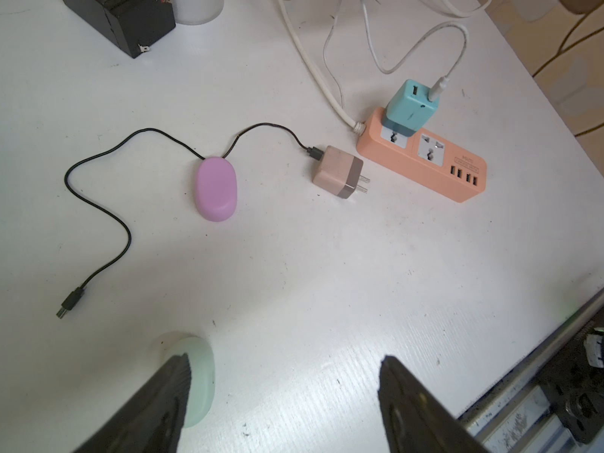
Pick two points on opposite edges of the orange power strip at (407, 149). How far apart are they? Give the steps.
Real size ~ 15.9 cm
Edges: (365, 128), (485, 187)
Apparent size = sqrt((485 - 365)**2 + (187 - 128)**2) = 134 px
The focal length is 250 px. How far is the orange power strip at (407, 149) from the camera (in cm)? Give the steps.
Distance from the camera = focal length * real size / apparent size = 250 * 15.9 / 134 = 29.7 cm
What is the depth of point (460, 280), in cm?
29.7
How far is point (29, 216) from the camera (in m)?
0.225
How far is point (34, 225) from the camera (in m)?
0.224
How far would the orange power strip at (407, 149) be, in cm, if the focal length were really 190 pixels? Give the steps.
Distance from the camera = focal length * real size / apparent size = 190 * 15.9 / 134 = 22.5 cm
